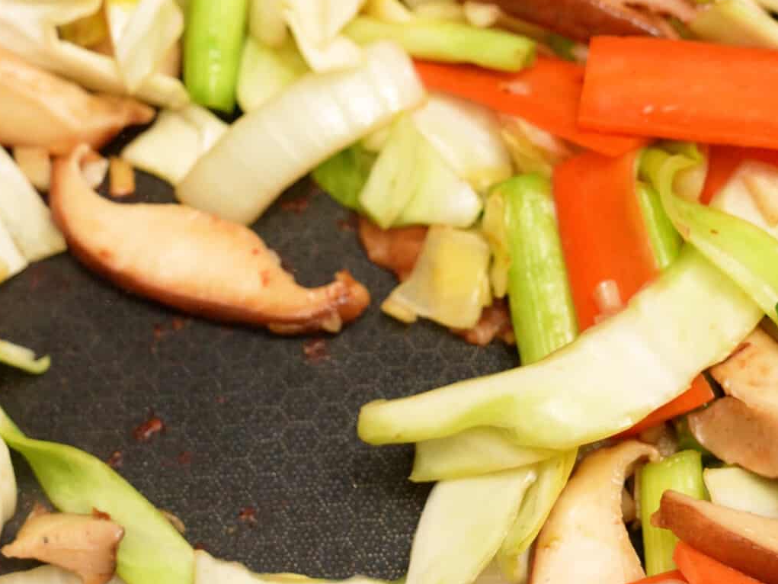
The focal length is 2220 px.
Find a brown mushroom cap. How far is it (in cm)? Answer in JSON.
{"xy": [193, 261], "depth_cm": 44.1}
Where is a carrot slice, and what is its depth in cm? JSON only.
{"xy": [731, 95], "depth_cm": 42.9}
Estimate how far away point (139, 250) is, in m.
0.443
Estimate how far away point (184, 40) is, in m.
0.474
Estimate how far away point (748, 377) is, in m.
0.408
